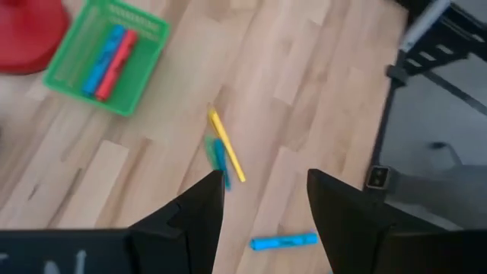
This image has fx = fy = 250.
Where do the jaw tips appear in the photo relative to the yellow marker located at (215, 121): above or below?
The jaw tips appear below the yellow marker located at (215, 121) in the photo.
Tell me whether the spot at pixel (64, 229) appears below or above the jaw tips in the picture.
In the picture, the spot at pixel (64, 229) is below the jaw tips.
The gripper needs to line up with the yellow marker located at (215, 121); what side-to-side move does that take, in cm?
Best guess: 6.2 cm left.
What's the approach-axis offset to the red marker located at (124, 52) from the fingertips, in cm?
30.4 cm along the approach axis.
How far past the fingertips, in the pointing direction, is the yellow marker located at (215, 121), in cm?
About 30.5 cm.
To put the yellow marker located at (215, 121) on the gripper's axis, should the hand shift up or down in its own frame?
Move down.
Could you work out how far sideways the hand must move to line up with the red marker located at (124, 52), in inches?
About 7.8 in left, I think.
